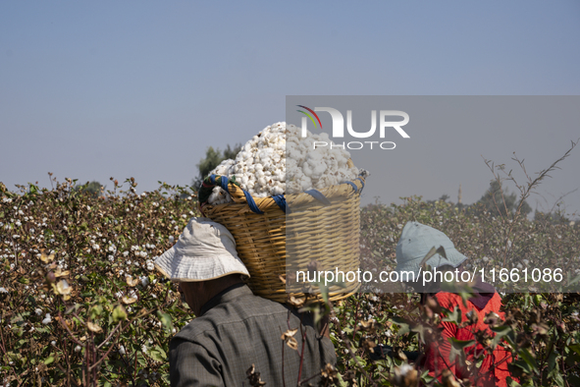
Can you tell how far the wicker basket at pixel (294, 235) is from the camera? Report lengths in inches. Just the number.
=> 84.5
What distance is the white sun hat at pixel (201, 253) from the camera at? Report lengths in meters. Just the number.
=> 2.260
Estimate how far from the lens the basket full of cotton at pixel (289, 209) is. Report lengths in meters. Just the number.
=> 2.114
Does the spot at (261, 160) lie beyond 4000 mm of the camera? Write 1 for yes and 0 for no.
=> 0
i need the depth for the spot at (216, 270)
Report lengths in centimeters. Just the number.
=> 222.0
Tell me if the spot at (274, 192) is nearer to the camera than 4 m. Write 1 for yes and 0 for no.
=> 1
